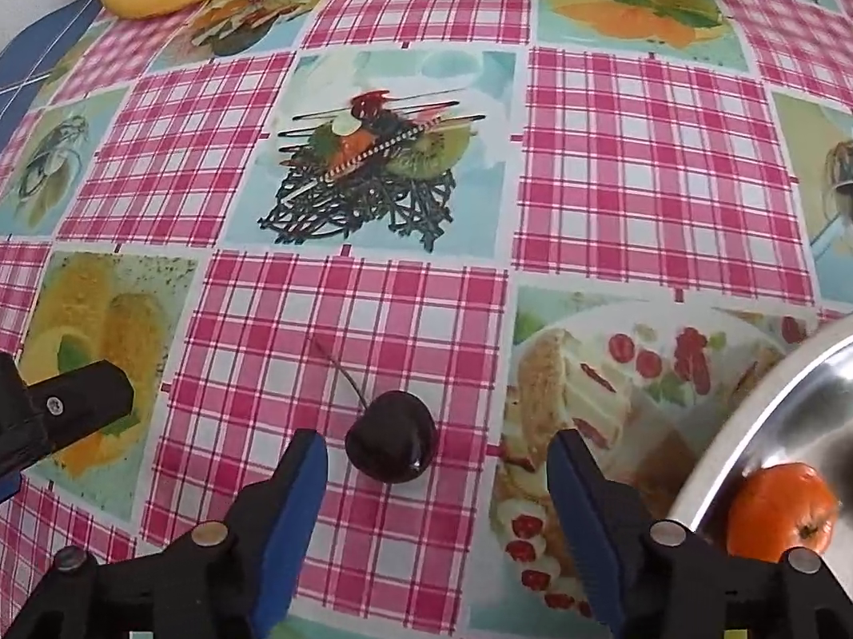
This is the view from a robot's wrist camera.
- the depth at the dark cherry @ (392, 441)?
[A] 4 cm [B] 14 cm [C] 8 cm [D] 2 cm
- B
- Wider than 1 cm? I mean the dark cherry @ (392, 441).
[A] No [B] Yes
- B
